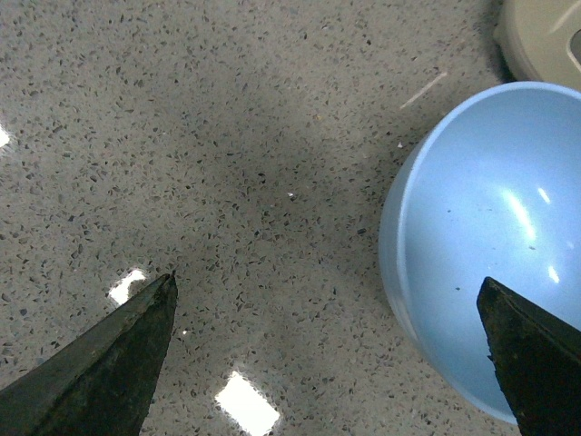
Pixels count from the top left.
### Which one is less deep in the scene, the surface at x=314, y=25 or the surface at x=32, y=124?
The surface at x=32, y=124 is closest.

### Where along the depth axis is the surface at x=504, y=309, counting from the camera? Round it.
9 centimeters.

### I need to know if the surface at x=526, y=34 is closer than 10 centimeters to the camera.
no

